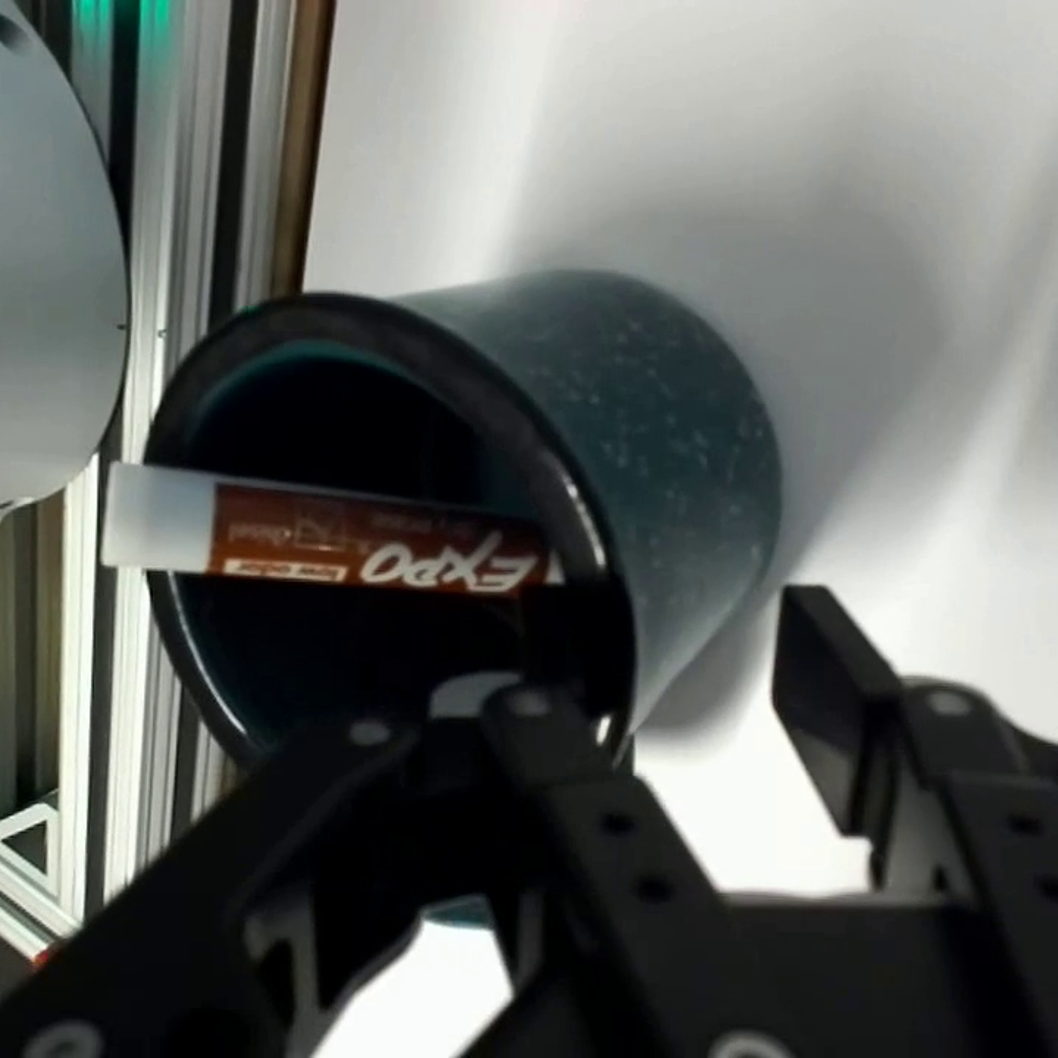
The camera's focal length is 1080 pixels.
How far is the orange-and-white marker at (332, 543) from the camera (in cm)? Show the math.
Physical span ≈ 1.7 cm
Edges: (330, 582), (337, 491)
Apparent span = √((337 - 330)² + (582 - 491)²) = 91 px
Depth = focal length × physical span / apparent span = 1080 × 1.7 / 91 = 20.2 cm
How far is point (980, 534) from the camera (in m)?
0.214
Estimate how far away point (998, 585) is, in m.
0.215
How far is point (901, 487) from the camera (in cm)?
21.9
